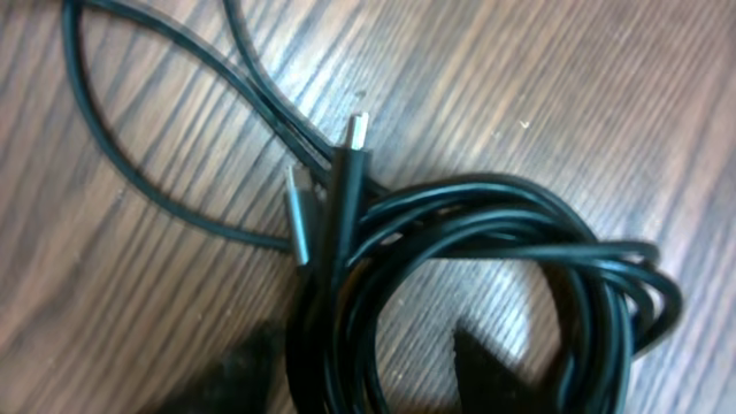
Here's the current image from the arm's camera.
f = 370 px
Guess how far the spot at (63, 319) is from the lens. Reply in plain English.
The camera is 119 millimeters from the spot at (63, 319).
What is the distance between the camera and the spot at (406, 370)? Reply in plain English.
I'd say 126 millimeters.
Where along the depth axis is the spot at (415, 105), counting from the camera? Reply in plain English.
The camera is 121 millimeters from the spot at (415, 105).
Report the point-to-point distance between the spot at (63, 319) and the spot at (415, 105). Reply in plain English.
~133 millimeters
The spot at (77, 25) is how far from the camera? Reply in plain English.
Around 114 millimeters.
I'd like the distance from the camera to the spot at (247, 336). Reply in plain English.
Roughly 122 millimeters.
Can you tell how far the spot at (189, 244) is from the camera? Reply in plain English.
It's 120 millimeters away.
Quick one: depth of the spot at (245, 337)? Reply in plain English.
Estimated at 122 millimeters.
